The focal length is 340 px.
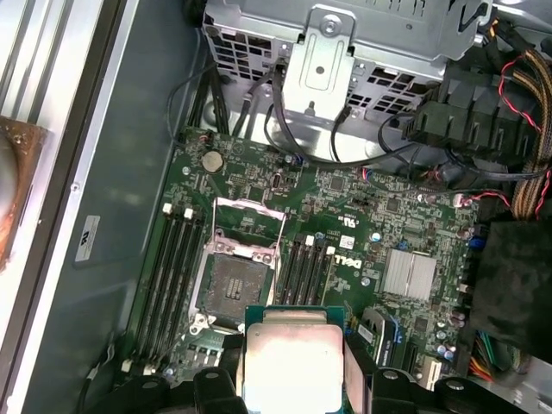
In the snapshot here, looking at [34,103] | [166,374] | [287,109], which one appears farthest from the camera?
[34,103]

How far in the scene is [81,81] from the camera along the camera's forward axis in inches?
7.30

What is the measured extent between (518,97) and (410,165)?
9.8cm

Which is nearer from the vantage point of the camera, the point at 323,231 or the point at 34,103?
the point at 323,231

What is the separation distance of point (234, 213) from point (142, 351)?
0.508 ft

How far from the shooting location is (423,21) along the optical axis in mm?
262

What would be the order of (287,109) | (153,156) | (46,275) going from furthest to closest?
(153,156) > (287,109) > (46,275)

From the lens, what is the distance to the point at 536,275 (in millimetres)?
243

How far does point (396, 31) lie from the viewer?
262 millimetres

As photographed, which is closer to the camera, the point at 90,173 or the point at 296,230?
the point at 90,173

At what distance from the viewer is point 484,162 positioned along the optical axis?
32.7 cm

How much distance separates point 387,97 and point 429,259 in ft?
0.514

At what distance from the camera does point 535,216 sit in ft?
0.889

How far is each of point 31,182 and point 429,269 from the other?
1.343 ft

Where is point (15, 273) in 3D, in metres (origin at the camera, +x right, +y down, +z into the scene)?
(-0.265, 0.065, 0.347)

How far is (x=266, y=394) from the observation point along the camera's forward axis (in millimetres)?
141

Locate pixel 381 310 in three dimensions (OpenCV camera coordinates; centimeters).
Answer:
(10.3, 9.6, 32.8)

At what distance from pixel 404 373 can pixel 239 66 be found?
297mm

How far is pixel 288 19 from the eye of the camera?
0.262 m

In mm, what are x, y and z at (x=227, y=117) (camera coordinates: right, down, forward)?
(-49, -96, 354)

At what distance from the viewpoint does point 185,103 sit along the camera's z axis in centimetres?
33.8

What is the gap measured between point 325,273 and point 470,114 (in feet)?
0.596

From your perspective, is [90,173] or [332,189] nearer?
[90,173]
